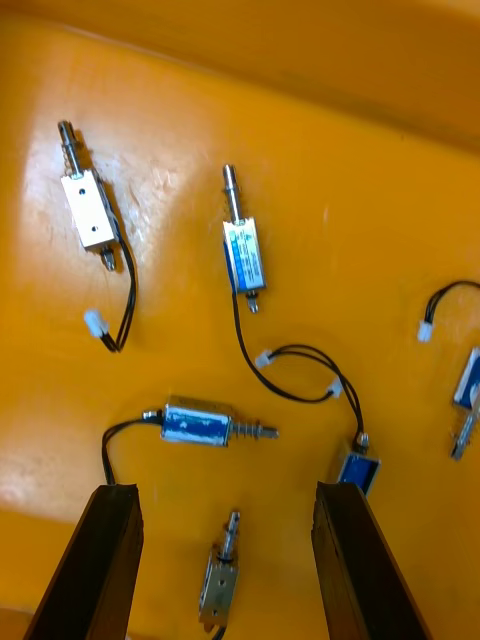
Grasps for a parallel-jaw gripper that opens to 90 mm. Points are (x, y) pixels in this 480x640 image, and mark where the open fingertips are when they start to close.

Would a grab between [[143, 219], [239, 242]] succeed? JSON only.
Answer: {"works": false, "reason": "finger_hits_object"}

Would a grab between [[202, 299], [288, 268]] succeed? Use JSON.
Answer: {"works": true}

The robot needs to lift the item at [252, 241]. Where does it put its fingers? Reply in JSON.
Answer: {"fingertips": [[274, 323], [309, 422]]}

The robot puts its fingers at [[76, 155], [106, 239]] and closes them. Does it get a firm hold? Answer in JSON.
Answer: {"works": false, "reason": "too_narrow"}

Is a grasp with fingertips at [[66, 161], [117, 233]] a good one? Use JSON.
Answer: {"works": false, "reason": "too_narrow"}

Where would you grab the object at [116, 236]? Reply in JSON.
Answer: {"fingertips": [[51, 212], [132, 183]]}

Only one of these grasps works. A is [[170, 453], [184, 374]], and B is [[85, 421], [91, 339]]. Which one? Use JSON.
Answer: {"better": "A", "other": "misses"}

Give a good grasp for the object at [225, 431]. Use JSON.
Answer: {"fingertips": [[197, 459], [211, 378]]}

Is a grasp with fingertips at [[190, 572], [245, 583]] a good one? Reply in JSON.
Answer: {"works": true}

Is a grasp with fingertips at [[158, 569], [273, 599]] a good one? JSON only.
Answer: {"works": true}

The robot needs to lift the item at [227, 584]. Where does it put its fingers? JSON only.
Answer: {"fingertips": [[185, 552], [259, 564]]}

